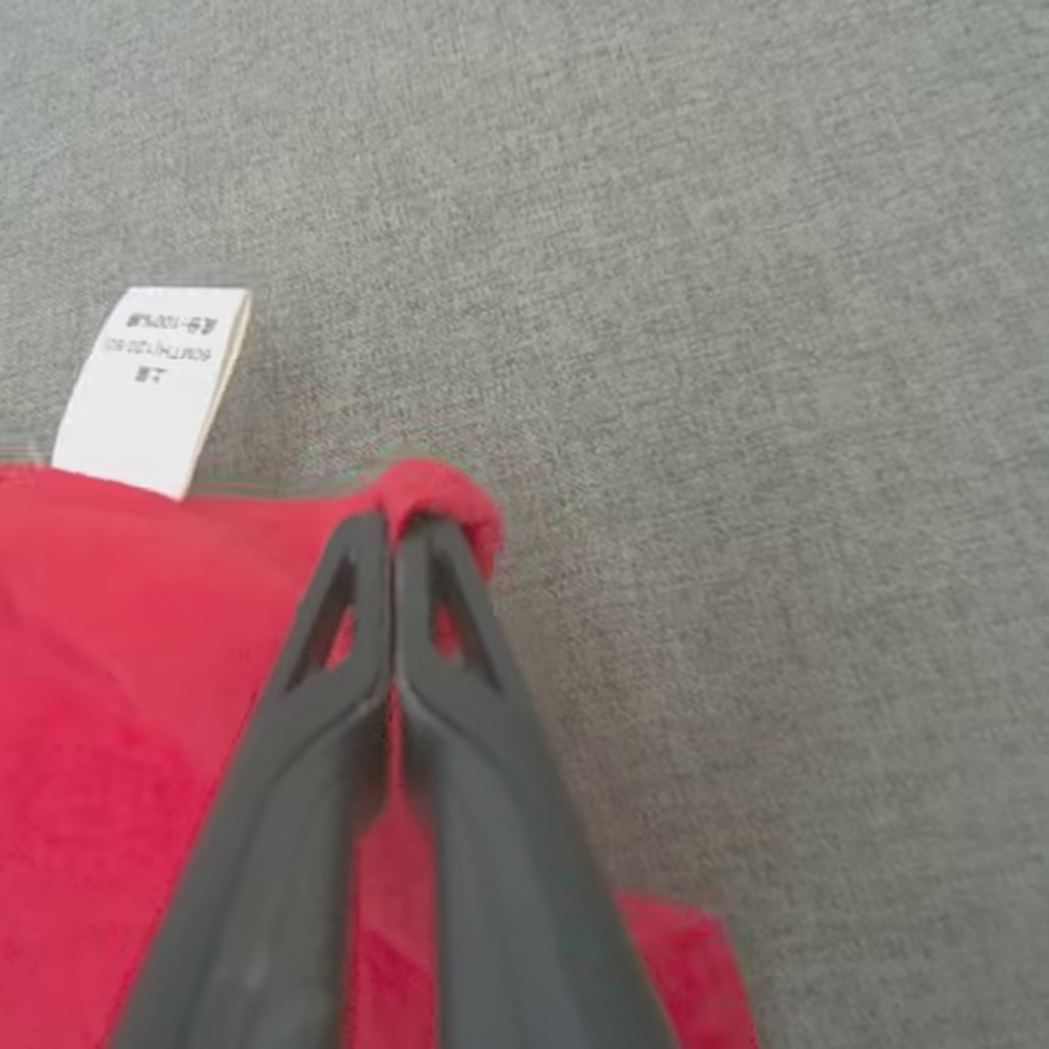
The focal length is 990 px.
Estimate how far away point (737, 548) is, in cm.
13.6
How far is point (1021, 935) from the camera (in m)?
0.113
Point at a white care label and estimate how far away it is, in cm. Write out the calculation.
Position in the image: (153, 390)
Edges: (115, 479), (188, 288)
Apparent span = √((188 - 115)² + (479 - 288)²) = 204 px
Real span ≈ 3.1 cm
Depth = focal length × real span / apparent span = 990 × 3.1 / 204 = 15.0 cm
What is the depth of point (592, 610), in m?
0.140
